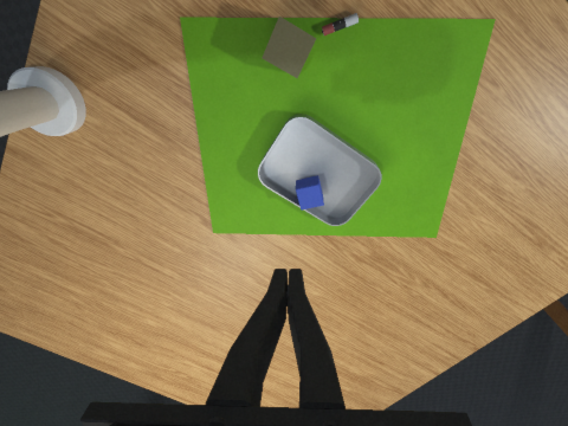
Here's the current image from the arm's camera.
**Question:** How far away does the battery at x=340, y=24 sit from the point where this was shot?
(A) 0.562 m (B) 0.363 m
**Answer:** B

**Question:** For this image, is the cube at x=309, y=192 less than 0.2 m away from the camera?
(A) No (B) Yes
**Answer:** A

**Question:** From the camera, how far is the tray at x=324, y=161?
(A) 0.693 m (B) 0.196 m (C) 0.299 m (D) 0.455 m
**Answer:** D

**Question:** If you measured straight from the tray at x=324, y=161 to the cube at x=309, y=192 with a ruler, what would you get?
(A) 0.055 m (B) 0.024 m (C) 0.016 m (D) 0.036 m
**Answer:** A

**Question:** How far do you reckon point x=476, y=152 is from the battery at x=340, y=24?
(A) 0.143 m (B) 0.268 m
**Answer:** B

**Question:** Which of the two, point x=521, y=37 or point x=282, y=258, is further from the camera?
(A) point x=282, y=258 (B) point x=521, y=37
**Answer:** A

